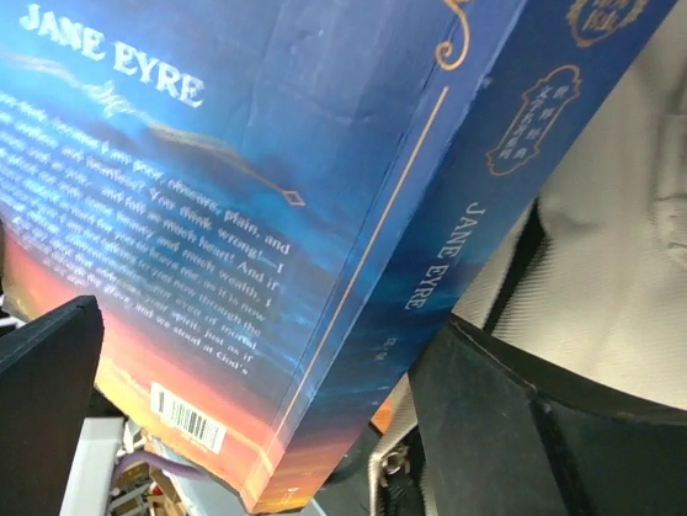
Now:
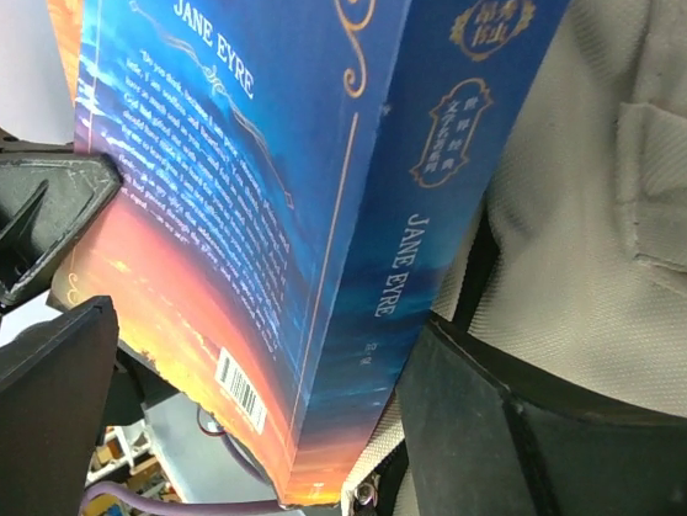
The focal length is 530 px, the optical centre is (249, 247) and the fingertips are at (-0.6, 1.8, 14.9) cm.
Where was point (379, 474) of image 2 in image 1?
[407, 445]
